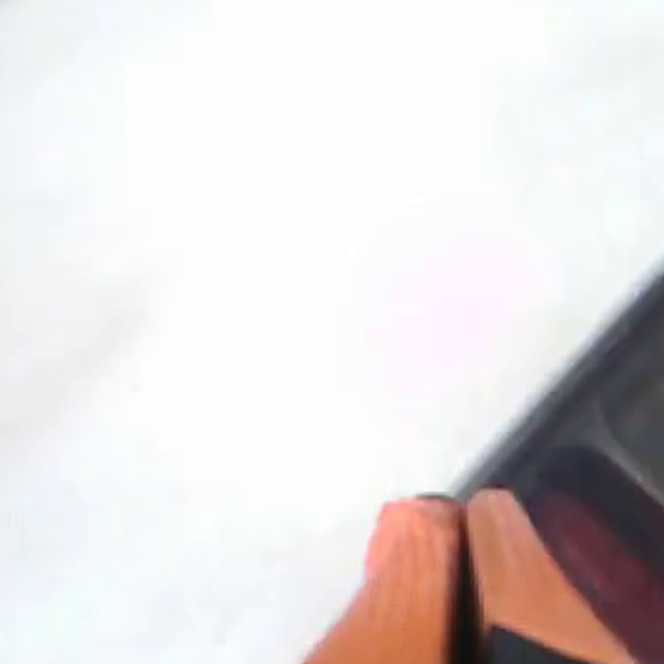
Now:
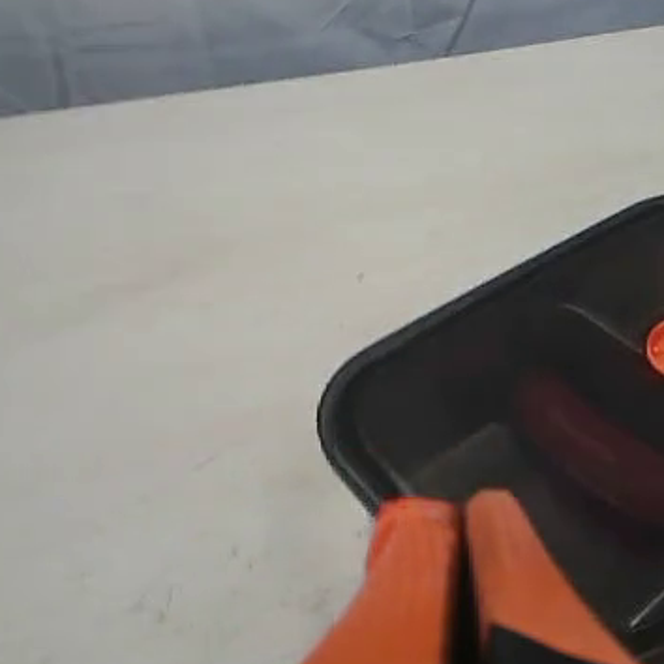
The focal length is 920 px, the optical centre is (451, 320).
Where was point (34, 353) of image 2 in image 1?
out of view
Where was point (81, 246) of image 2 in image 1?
[1, 299]
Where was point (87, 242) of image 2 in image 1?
[6, 291]
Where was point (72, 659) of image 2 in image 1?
out of view
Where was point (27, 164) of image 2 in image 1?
out of view
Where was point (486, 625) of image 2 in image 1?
on the gripper
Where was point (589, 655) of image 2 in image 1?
on the gripper
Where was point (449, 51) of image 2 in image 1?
out of view
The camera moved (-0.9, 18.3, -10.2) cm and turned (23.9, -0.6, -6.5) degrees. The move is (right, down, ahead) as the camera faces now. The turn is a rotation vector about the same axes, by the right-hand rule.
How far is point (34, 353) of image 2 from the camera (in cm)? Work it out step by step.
In image 1: out of view, so can't triangulate
Depth by eye: about 44.5 cm
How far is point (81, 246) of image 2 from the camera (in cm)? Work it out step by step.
In image 1: (1, 299)
Lens distortion: small
Without the rotation = (1, 299) rotated by (-23.9, 0.6, 6.5) degrees = (-35, 644)
Disparity in y = 644 - 246 = 398 px
Pixels from centre = 644 - 320 = 324 px
Depth = (focal length * move down - pixels from centre * move ahead) / disparity = (920 * 18.3 - 324 * (-10.2)) / 398 = (16836 - (-3304.8)) / 398 = 20140.8 / 398 = 50.6 cm
